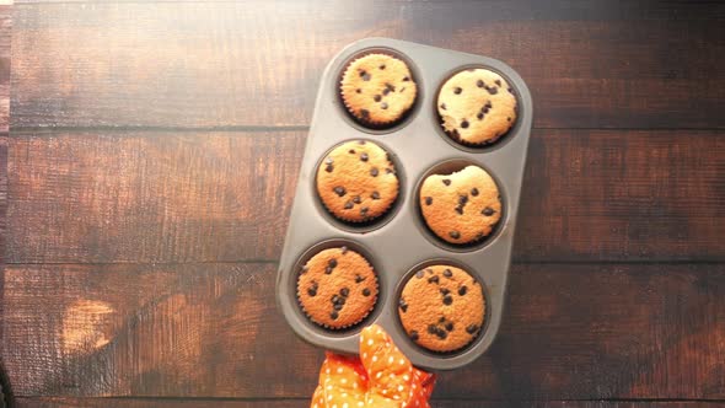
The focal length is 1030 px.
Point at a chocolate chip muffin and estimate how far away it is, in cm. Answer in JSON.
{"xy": [442, 307], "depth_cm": 83.3}
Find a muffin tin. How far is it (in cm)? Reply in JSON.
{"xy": [404, 218], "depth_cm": 83.4}
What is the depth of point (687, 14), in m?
0.96
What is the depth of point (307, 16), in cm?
96.0
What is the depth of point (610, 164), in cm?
95.6
